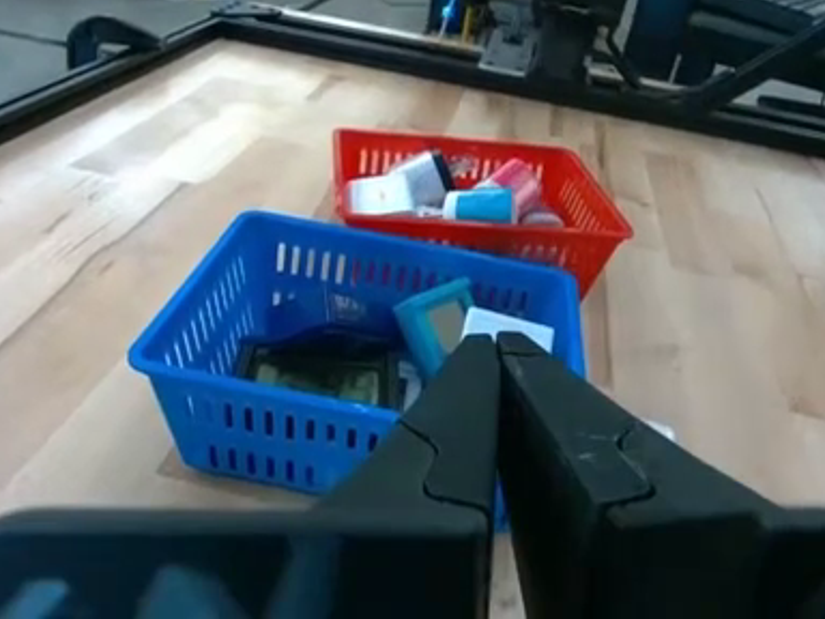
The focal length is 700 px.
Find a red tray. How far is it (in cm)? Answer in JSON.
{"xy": [576, 246], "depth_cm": 34.6}
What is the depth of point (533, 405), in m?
0.080
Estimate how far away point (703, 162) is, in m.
0.628
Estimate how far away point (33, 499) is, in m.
0.238
